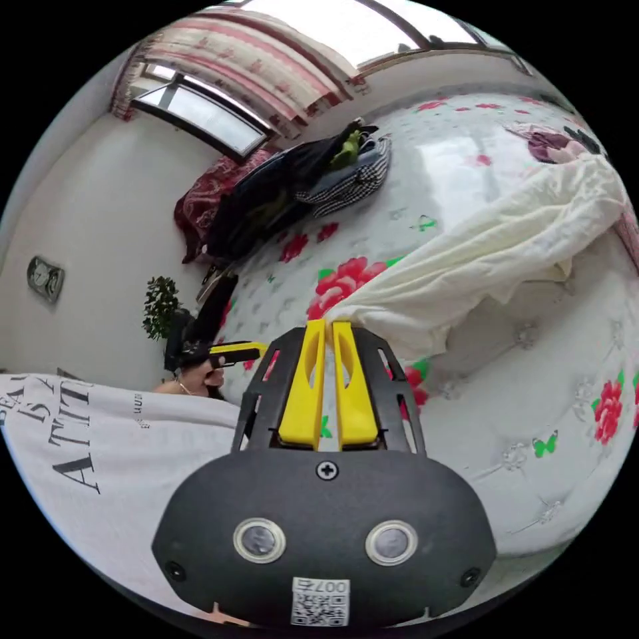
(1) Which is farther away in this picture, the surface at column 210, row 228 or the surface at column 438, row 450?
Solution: the surface at column 210, row 228
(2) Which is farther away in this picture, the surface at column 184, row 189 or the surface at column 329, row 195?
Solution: the surface at column 184, row 189
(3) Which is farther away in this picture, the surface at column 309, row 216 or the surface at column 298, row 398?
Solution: the surface at column 309, row 216
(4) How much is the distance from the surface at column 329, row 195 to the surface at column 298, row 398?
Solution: about 0.603 m
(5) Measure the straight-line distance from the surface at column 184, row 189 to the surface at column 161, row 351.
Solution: about 1.428 m
